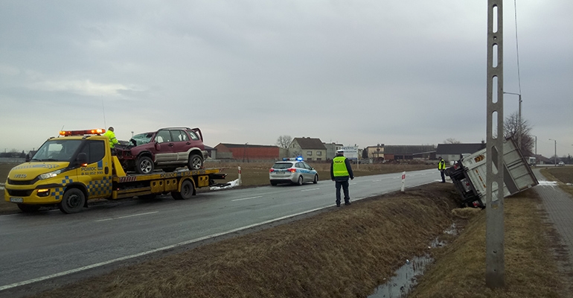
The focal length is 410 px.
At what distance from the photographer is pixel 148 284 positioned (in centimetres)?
496

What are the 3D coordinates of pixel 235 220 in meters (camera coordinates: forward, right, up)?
(10.73, -1.33, -1.85)

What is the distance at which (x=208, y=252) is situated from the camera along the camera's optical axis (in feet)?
22.1

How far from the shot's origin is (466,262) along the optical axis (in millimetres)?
7066

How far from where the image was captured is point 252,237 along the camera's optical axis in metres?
8.07

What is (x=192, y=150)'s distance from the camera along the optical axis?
1647 cm

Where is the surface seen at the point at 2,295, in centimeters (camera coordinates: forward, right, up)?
(478, -330, -170)

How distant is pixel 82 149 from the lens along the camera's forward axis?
40.4 ft

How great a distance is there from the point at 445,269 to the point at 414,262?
6.92 ft

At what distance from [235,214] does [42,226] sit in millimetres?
4772

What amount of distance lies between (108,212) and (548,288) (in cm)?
1086

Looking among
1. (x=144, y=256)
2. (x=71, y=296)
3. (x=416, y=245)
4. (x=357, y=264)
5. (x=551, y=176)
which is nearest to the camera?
(x=71, y=296)

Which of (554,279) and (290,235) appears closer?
(554,279)

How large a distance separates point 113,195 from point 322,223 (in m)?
7.19

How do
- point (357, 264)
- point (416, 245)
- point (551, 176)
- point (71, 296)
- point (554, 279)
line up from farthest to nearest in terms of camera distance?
point (551, 176) → point (416, 245) → point (357, 264) → point (554, 279) → point (71, 296)

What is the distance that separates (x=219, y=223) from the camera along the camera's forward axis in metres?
10.2

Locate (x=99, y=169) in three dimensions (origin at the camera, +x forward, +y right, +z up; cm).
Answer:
(1254, -570, -62)

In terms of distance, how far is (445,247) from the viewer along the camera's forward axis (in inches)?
406

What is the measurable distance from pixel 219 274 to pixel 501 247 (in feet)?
12.3

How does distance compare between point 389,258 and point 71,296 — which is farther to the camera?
point 389,258

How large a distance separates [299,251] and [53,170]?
310 inches

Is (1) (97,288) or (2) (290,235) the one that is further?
(2) (290,235)

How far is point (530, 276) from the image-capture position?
586 centimetres
